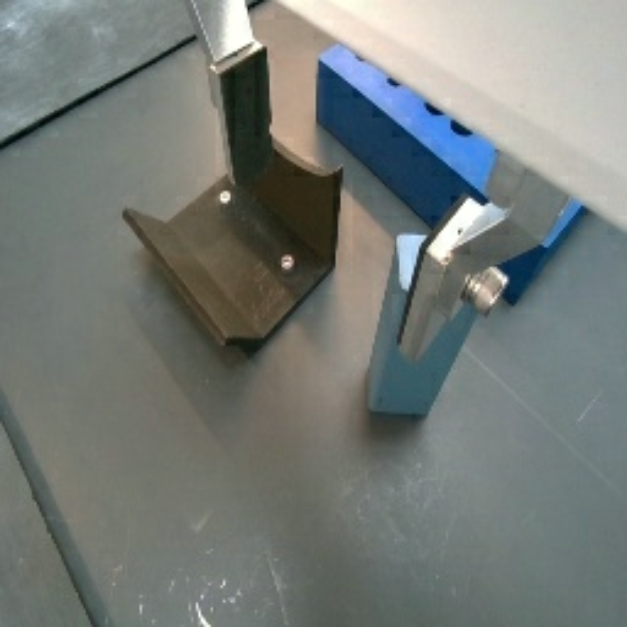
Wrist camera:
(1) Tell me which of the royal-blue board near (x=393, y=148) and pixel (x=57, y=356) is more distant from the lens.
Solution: The royal-blue board near (x=393, y=148)
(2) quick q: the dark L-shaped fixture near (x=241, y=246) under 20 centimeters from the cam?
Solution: No
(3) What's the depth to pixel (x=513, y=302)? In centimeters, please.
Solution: 28.8 centimeters
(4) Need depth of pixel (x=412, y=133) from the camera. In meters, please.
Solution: 0.297 meters
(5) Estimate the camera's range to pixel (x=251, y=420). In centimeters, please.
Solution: 24.9 centimeters
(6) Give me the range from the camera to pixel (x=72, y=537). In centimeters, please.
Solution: 21.7 centimeters
